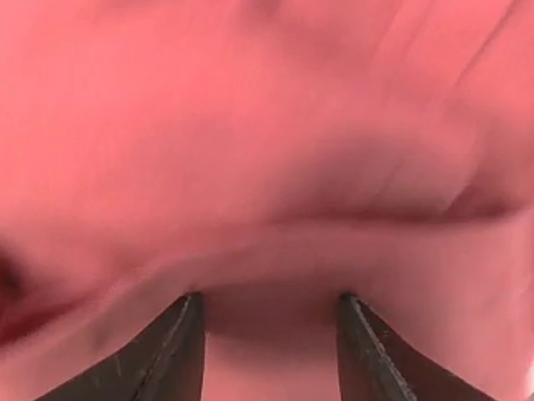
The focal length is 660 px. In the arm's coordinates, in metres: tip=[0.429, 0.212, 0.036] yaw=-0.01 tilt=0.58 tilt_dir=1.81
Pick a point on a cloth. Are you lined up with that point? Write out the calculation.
Cloth: at (67, 77)
Going straight down, the gripper lands at: (272, 302)
Error right in the picture ≈ -0.049 m
Error up in the picture ≈ 0.051 m
Picture right, in the arm's axes = (cos(yaw), sin(yaw)) = (cos(-0.01), sin(-0.01)) = (1.000, -0.010)
Picture up, in the arm's axes = (-sin(yaw), cos(yaw)) = (0.010, 1.000)
Move = error right * picture right + error up * picture up = -0.049 * (1.000, -0.010) + 0.051 * (0.010, 1.000) = (-0.048, 0.051) m
New position = tip + move = (0.429, 0.212) + (-0.048, 0.051) = (0.381, 0.263) m
Length of the move = sqrt((-0.048)^2 + 0.051^2) = 0.070 m
Lined up (within 0.02 m)? 0.070 >= 0.02, so no
